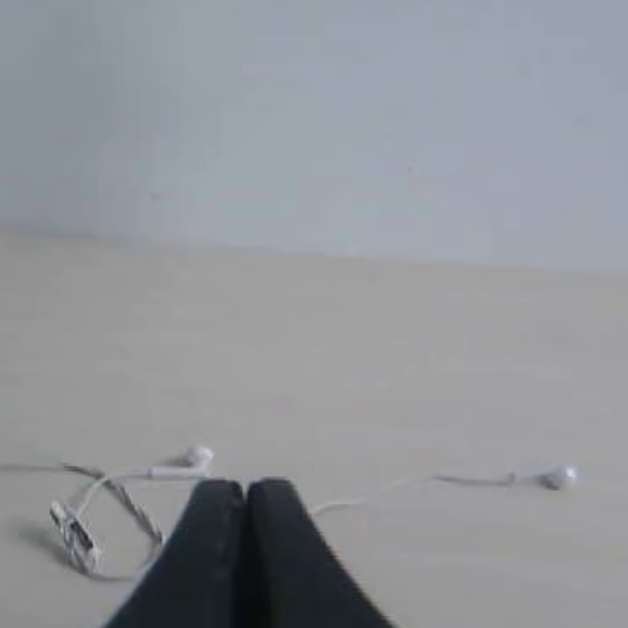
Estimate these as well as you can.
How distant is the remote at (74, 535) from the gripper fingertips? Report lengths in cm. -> 30.5
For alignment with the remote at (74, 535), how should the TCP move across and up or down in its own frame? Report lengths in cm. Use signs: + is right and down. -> -7.5, 17.2
